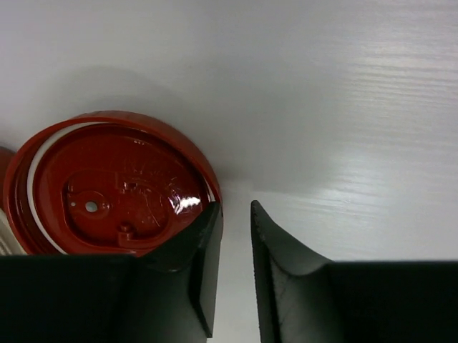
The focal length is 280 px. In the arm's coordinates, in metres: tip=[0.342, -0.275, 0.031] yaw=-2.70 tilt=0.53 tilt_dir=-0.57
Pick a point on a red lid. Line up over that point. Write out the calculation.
Red lid: at (110, 181)
Spot straight below the gripper: (242, 195)
Error right in the image ≈ -0.063 m
Error up in the image ≈ 0.015 m
Image right, in the arm's axes = (cos(yaw), sin(yaw)) = (cos(-2.70), sin(-2.70)) = (-0.904, -0.427)
Image up, in the arm's axes = (-sin(yaw), cos(yaw)) = (0.427, -0.904)
Move = error right × image right + error up × image up = -0.063 × (-0.904, -0.427) + 0.015 × (0.427, -0.904) = (0.063, 0.013) m
New position = tip + move = (0.342, -0.275) + (0.063, 0.013) = (0.405, -0.262) m
Distance to move = √(0.063² + 0.013²) = 0.064 m
Lined up already (within 0.02 m)? 0.064 ≥ 0.02, so no
